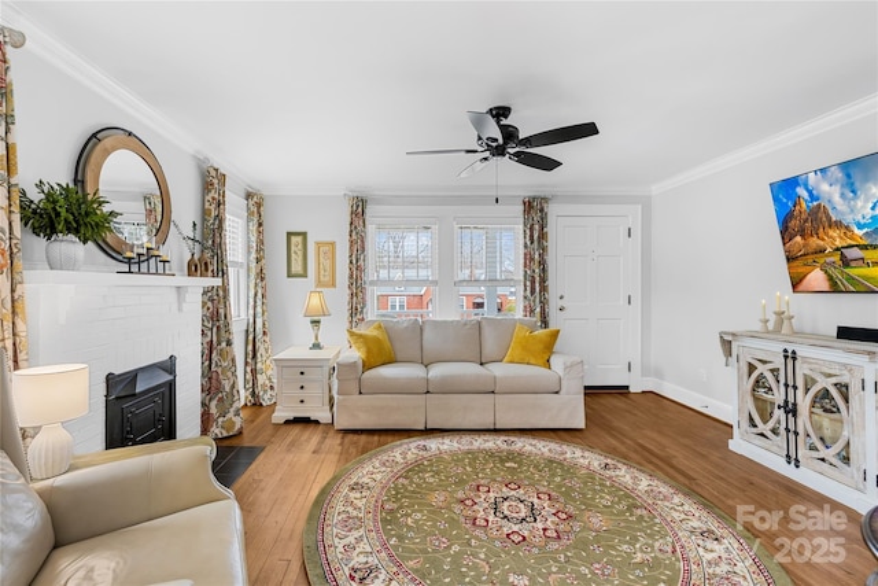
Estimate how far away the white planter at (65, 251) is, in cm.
198.2
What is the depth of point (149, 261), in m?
2.711
